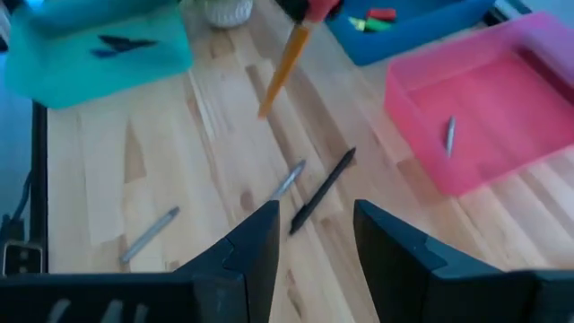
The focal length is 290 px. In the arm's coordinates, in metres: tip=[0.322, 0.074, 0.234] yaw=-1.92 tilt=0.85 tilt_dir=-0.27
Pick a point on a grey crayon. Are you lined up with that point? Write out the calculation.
Grey crayon: at (287, 180)
Going straight down, the gripper lands at: (323, 281)
Error right in the picture: about -0.041 m
Error up in the picture: about 0.122 m
Picture right, in the arm's axes = (cos(yaw), sin(yaw)) = (cos(-1.92), sin(-1.92)) = (-0.342, -0.940)
Picture up, in the arm's axes = (-sin(yaw), cos(yaw)) = (0.940, -0.342)
Move = error right * picture right + error up * picture up = -0.041 * (-0.342, -0.940) + 0.122 * (0.940, -0.342) = (0.129, -0.003) m
Target = tip + move = (0.322, 0.074) + (0.129, -0.003) = (0.451, 0.071) m
Distance to move = sqrt(0.129^2 + (-0.003)^2) = 0.129 m
Lined up (within 0.02 m)? 0.129 >= 0.02, so no
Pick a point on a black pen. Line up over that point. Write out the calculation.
Black pen: at (323, 190)
Going straight down, the gripper lands at: (323, 281)
Error right in the picture: about 0.005 m
Error up in the picture: about 0.107 m
Picture right, in the arm's axes = (cos(yaw), sin(yaw)) = (cos(-1.92), sin(-1.92)) = (-0.342, -0.940)
Picture up, in the arm's axes = (-sin(yaw), cos(yaw)) = (0.940, -0.342)
Move = error right * picture right + error up * picture up = 0.005 * (-0.342, -0.940) + 0.107 * (0.940, -0.342) = (0.099, -0.041) m
Target = tip + move = (0.322, 0.074) + (0.099, -0.041) = (0.421, 0.033) m
Distance to move = sqrt(0.099^2 + (-0.041)^2) = 0.107 m
Lined up already (within 0.02 m)? 0.107 >= 0.02, so no
